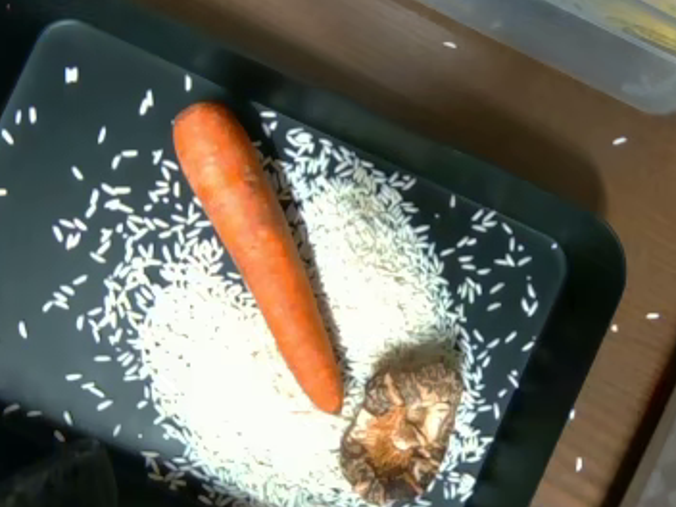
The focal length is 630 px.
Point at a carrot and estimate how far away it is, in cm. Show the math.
Location: (219, 162)
Opposite edges: (191, 106), (341, 406)
Size in the image = √((341 - 191)² + (406 - 106)²) = 335 px
Actual size ≈ 13.4 cm
Depth = focal length × actual size / size in the image = 630 × 13.4 / 335 = 25.2 cm
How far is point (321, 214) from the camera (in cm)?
26.9
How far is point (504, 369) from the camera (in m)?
0.278
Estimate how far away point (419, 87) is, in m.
0.277
